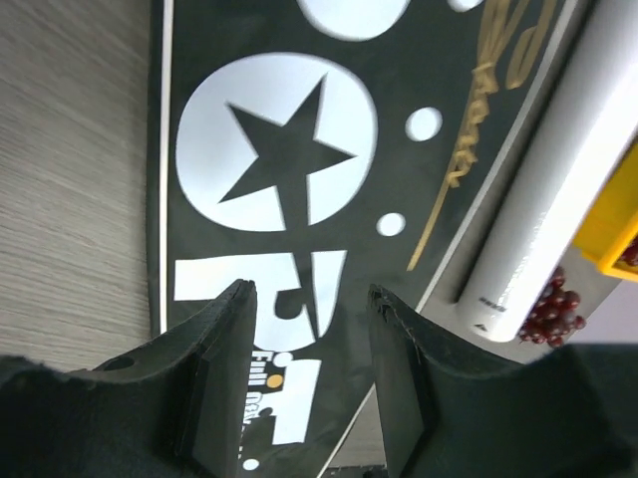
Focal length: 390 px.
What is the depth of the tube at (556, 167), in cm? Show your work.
Real size ≈ 6.7 cm
Opposite edges: (526, 153), (601, 188)
Apparent size = √((601 - 526)² + (188 - 153)²) = 83 px
Distance = focal length × real size / apparent size = 390 × 6.7 / 83 = 31.5 cm
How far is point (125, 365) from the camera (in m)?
0.071
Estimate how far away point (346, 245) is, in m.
0.243
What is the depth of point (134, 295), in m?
0.223
